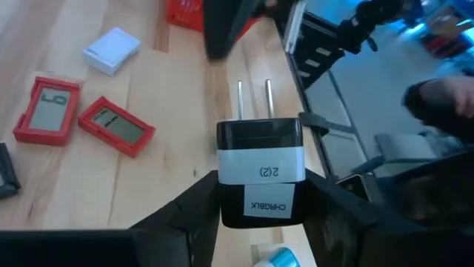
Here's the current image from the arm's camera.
**Leaving out the nearer of the black plug-in charger at x=261, y=167 and the white block at x=112, y=50 to the camera, is the white block at x=112, y=50 the one left?**
yes

**If the screen darkens row by row starting at the top, which of the black plug-in charger at x=261, y=167 or the white block at x=112, y=50 goes dark first?**
the white block

**Does moving the white block at x=112, y=50 rightward, as the camera sees it, eat into the gap between it and the black plug-in charger at x=261, y=167?**
yes

**If the camera image were flipped horizontally, on which side of the black plug-in charger at x=261, y=167 would the white block at x=112, y=50 appear, left or right?**
right

